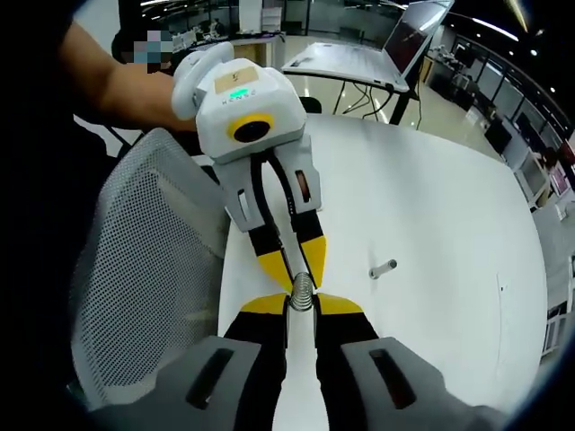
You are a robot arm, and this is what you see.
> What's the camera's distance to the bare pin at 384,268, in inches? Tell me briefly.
In camera coordinates, the bare pin at 384,268 has a depth of 8.2 in.
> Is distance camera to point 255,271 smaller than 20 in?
yes
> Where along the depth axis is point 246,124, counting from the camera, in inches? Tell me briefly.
Along the camera's viewing axis, point 246,124 is 3.7 in out.
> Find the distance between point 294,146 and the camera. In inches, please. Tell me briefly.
Seen from the camera, point 294,146 lies at a depth of 5.8 in.
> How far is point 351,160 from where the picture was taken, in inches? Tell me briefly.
Point 351,160 lies at roughly 14.2 in from the camera.
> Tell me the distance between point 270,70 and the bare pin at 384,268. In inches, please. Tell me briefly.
A straight line from point 270,70 to the bare pin at 384,268 would be 9.0 in long.
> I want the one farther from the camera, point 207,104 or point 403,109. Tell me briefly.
Between point 207,104 and point 403,109, the greater distance from the camera belongs to point 403,109.
